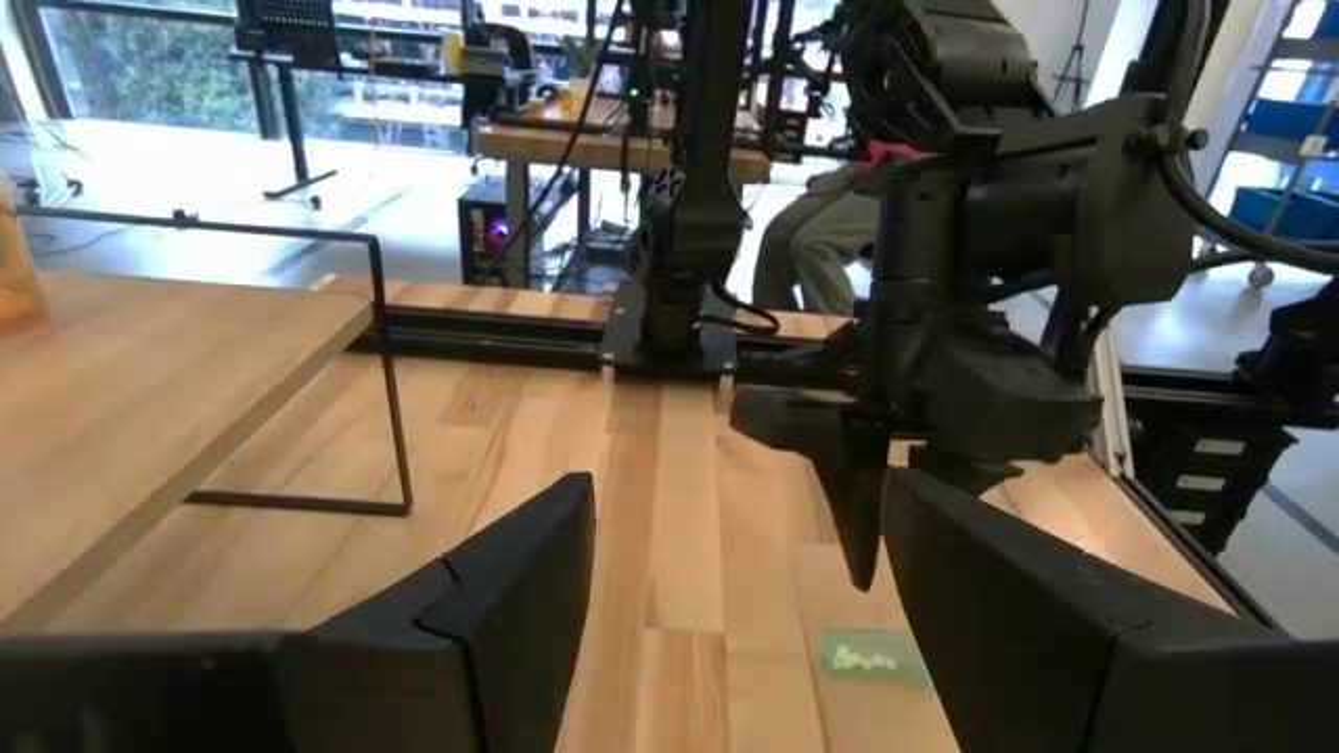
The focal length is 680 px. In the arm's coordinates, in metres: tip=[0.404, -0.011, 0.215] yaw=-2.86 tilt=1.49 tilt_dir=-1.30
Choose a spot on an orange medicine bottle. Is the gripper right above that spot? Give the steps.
Orange medicine bottle: at (21, 289)
Going straight down, the gripper lands: below the image
Offset right in the image ≈ -0.300 m
Offset up in the image ≈ 0.199 m
Image right, in the arm's axes = (cos(yaw), sin(yaw)) = (cos(-2.86), sin(-2.86)) = (-0.961, -0.278)
Image up, in the arm's axes = (-sin(yaw), cos(yaw)) = (0.278, -0.961)
Move = offset right × image right + offset up × image up = -0.300 × (-0.961, -0.278) + 0.199 × (0.278, -0.961) = (0.344, -0.108) m
Target = tip + move = (0.404, -0.011) + (0.344, -0.108) = (0.748, -0.119) m
Length of the move = √(0.344² + (-0.108)²) = 0.361 m
Lined up (within 0.02 m)? 0.361 ≥ 0.02, so no
